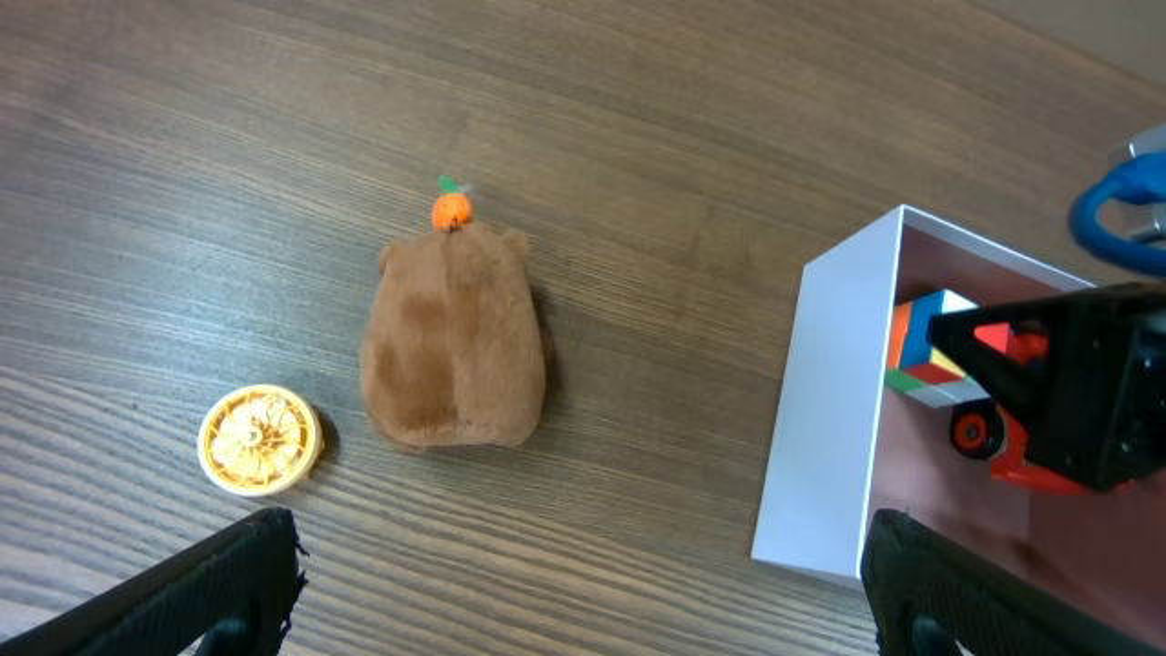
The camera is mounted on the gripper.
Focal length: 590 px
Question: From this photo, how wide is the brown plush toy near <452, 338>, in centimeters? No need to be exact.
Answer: roughly 7 cm

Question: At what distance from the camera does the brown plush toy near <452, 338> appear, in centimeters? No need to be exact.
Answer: roughly 25 cm

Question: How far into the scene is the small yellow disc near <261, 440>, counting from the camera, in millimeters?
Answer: roughly 271 mm

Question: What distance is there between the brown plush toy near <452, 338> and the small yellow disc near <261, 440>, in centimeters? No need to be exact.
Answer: roughly 11 cm

